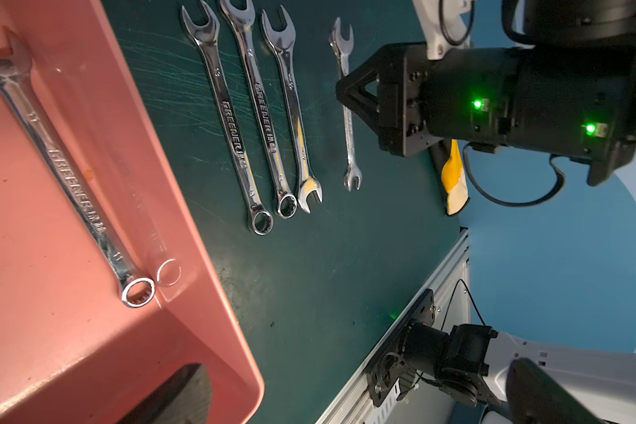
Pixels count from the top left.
### how far is the hand from the slim silver wrench located at (342, 46) at the finger tips
About 29.1 cm

### Where is the salmon-pink storage box located at (47, 359) left-right relative to the gripper fingers, and how far?
Left: 16.8 cm

### How do I reposition the tool tip sideways and up or down so it's aimed at the small silver wrench located at (242, 17)?
Left: 9.1 cm and up: 8.5 cm

### From the fingertips, how far forward (along the gripper axis) is the salmon-pink storage box located at (47, 359)?
About 4.3 cm

### Give me the depth of the small silver wrench located at (242, 17).
About 23.3 cm

